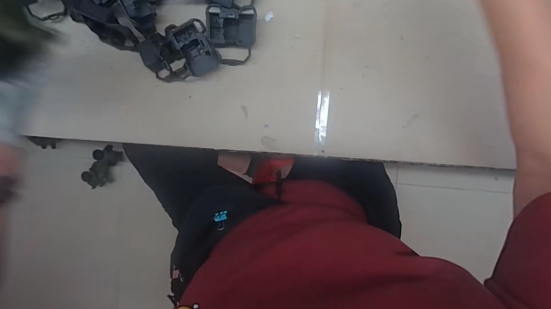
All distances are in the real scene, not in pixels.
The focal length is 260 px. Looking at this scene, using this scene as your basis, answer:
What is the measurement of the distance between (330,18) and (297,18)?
46 millimetres

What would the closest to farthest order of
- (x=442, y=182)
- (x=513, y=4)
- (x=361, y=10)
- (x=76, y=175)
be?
(x=513, y=4) → (x=361, y=10) → (x=442, y=182) → (x=76, y=175)

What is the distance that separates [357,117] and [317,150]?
0.073m

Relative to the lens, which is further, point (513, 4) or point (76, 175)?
point (76, 175)

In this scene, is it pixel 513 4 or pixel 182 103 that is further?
pixel 182 103

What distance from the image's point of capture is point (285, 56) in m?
0.383

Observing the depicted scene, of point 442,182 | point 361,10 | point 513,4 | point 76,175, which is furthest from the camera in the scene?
point 76,175

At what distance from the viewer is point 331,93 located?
37.5 centimetres

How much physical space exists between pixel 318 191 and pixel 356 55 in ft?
0.708

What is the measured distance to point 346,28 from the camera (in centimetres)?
37.1

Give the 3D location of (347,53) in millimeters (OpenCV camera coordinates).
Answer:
(102, -144, 373)

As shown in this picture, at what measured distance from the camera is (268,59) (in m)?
0.386

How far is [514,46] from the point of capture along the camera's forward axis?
0.251 metres

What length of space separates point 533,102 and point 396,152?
14.6 centimetres

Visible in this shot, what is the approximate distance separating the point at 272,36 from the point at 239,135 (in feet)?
0.506

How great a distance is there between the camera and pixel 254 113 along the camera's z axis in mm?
389

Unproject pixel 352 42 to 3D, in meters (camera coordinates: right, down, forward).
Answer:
(0.109, -0.159, 0.371)

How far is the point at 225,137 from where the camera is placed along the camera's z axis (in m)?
0.398

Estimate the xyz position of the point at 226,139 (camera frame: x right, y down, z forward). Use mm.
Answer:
(-76, -24, 398)

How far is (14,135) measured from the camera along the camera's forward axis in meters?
0.254

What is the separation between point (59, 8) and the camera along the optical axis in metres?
0.409

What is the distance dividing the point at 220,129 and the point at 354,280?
0.889ft
